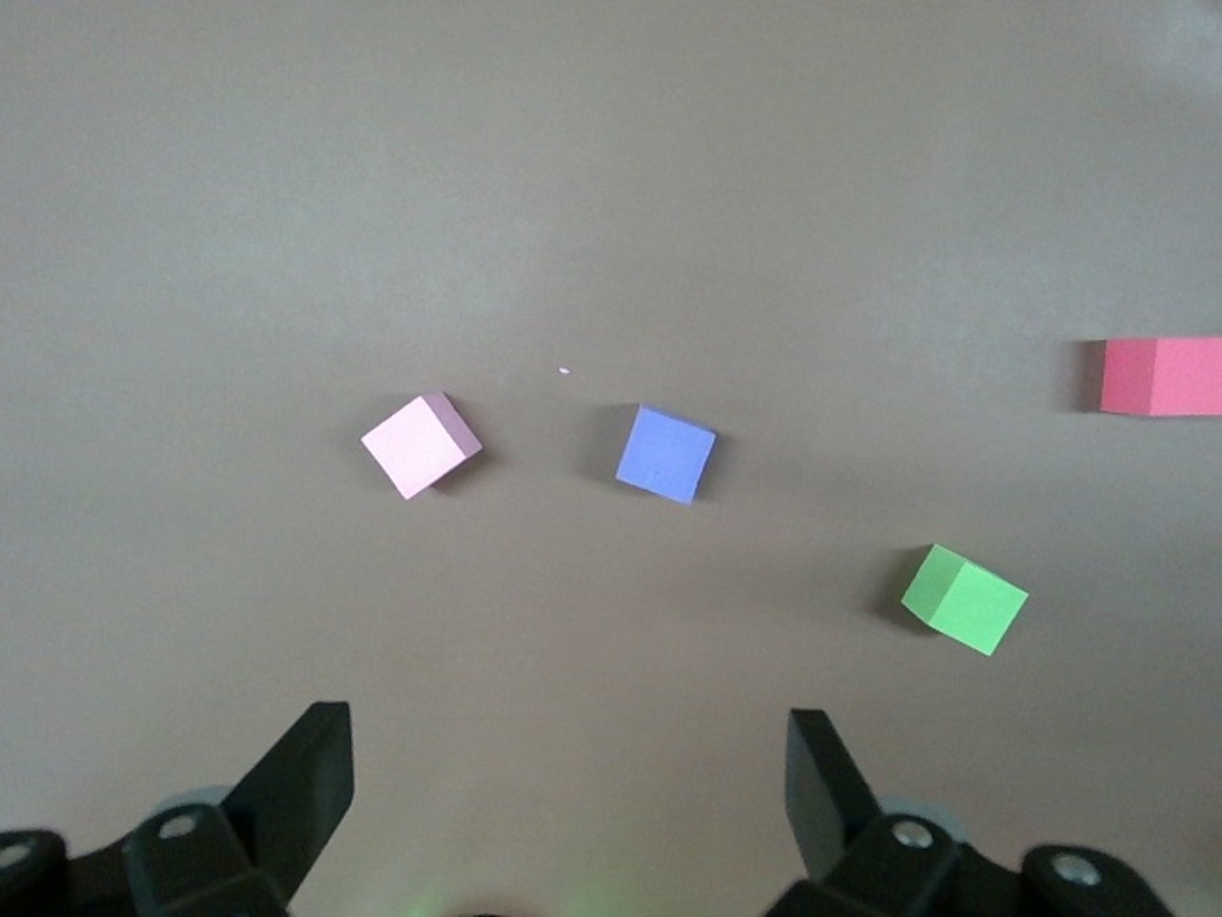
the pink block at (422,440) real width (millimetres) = 74
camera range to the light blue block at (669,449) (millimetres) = 568
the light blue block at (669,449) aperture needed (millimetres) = 60
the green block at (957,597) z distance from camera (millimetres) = 593
